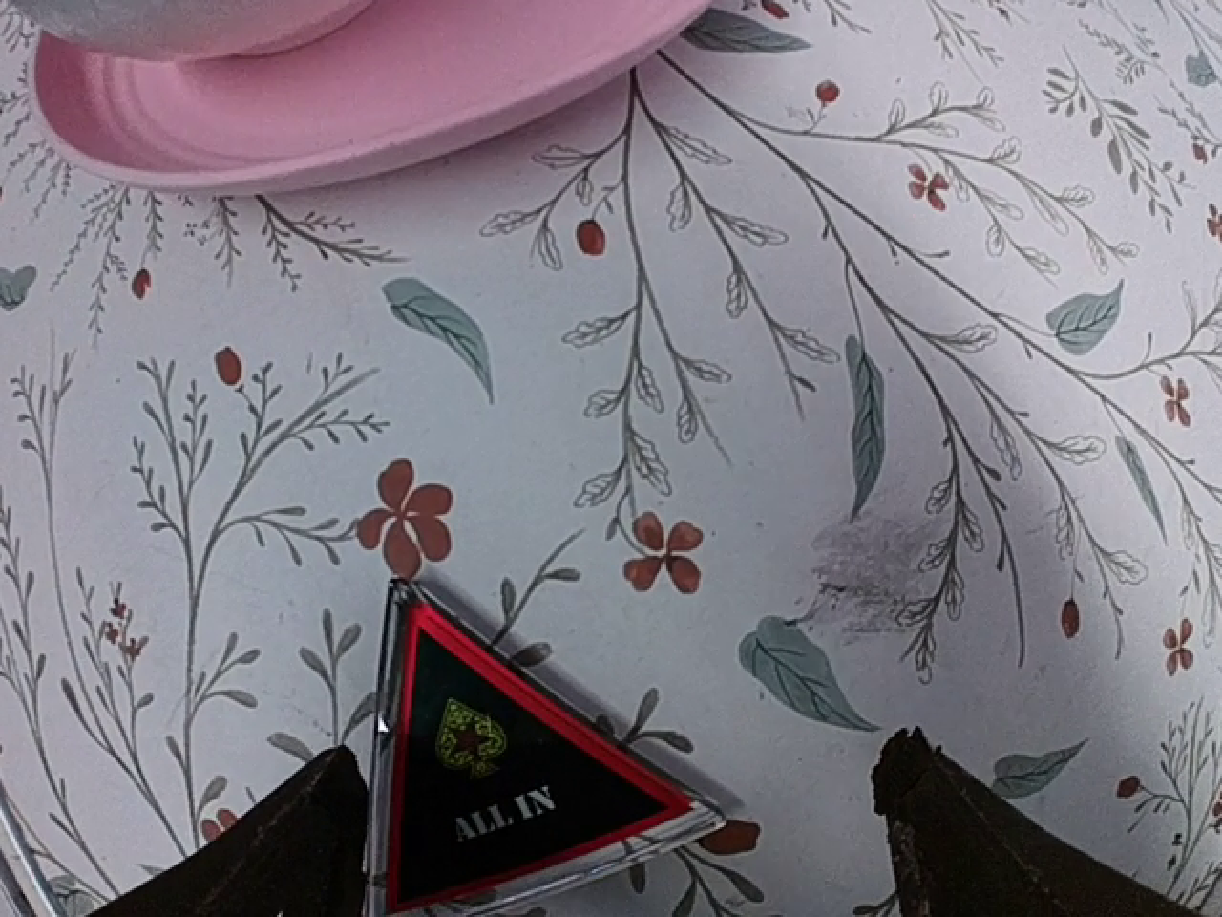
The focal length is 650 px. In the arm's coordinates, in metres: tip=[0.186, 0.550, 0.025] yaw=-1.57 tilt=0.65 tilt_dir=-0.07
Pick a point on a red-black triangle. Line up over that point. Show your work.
Red-black triangle: at (541, 793)
Spot straight below the gripper: (620, 775)
Gap right in the image ≈ -0.013 m
Gap up in the image ≈ -0.003 m
Image right, in the arm's axes = (cos(yaw), sin(yaw)) = (cos(-1.57), sin(-1.57)) = (0.001, -1.000)
Image up, in the arm's axes = (-sin(yaw), cos(yaw)) = (1.000, 0.001)
Move = gap right × image right + gap up × image up = -0.013 × (0.001, -1.000) + (-0.003) × (1.000, 0.001) = (-0.003, 0.013) m
Target = tip + move = (0.186, 0.550) + (-0.003, 0.013) = (0.183, 0.563) m
Distance to move = √((-0.003)² + 0.013²) = 0.013 m
Lined up before the move (within 0.02 m)? 0.013 < 0.02, so yes
